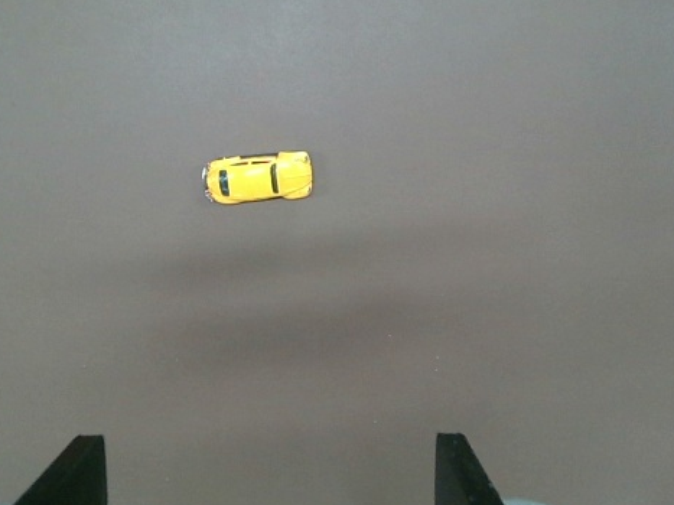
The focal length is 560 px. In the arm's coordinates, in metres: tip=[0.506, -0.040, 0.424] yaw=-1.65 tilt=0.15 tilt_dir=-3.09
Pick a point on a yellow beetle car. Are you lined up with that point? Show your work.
Yellow beetle car: pixel (269, 175)
Going straight down, the gripper lands at: (288, 195)
Error right in the image: about -0.019 m
Error up in the image: about 0.022 m
Image right, in the arm's axes = (cos(yaw), sin(yaw)) = (cos(-1.65), sin(-1.65)) = (-0.079, -0.997)
Image up, in the arm's axes = (-sin(yaw), cos(yaw)) = (0.997, -0.079)
Move = error right * image right + error up * image up = -0.019 * (-0.079, -0.997) + 0.022 * (0.997, -0.079) = (0.023, 0.017) m
New position = tip + move = (0.506, -0.040) + (0.023, 0.017) = (0.529, -0.023) m
Distance to move = sqrt(0.023^2 + 0.017^2) = 0.029 m
Lined up (within 0.02 m)? 0.029 >= 0.02, so no
